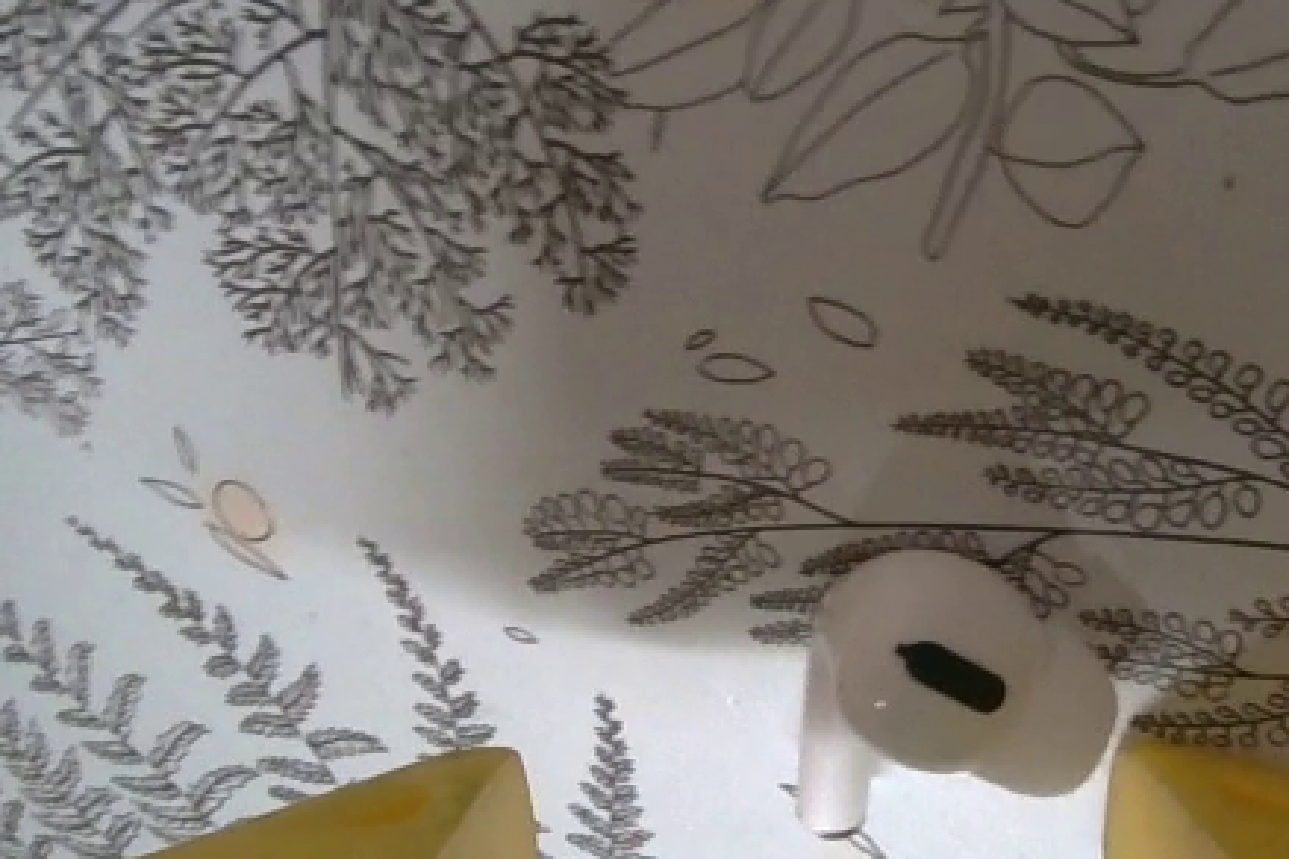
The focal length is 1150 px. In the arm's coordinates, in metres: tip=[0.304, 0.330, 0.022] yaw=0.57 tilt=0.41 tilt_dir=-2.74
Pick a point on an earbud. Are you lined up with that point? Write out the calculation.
Earbud: pixel (934, 666)
Where the gripper would land: (842, 762)
Gap right in the picture: about 0.008 m
Gap up in the picture: about 0.015 m
Picture right, in the arm's axes = (cos(yaw), sin(yaw)) = (cos(0.57), sin(0.57)) = (0.842, 0.540)
Picture up, in the arm's axes = (-sin(yaw), cos(yaw)) = (-0.540, 0.842)
Move = gap right * picture right + gap up * picture up = 0.008 * (0.842, 0.540) + 0.015 * (-0.540, 0.842) = (-0.001, 0.017) m
New position = tip + move = (0.304, 0.330) + (-0.001, 0.017) = (0.303, 0.347) m
Distance to move = sqrt((-0.001)^2 + 0.017^2) = 0.017 m
Lined up (within 0.02 m)? 0.017 < 0.02, so yes
